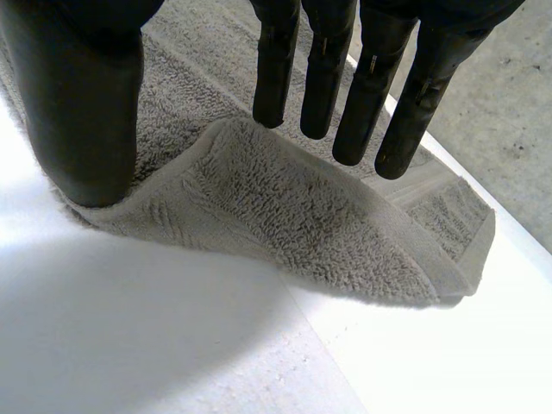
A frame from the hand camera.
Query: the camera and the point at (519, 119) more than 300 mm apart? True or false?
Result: True
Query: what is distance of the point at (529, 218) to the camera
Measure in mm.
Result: Roughly 523 mm
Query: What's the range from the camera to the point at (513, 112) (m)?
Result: Roughly 0.522 m
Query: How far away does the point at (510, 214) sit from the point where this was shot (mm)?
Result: Roughly 537 mm
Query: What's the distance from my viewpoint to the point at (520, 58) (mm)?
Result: Roughly 509 mm
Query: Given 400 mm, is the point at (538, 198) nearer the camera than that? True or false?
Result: False
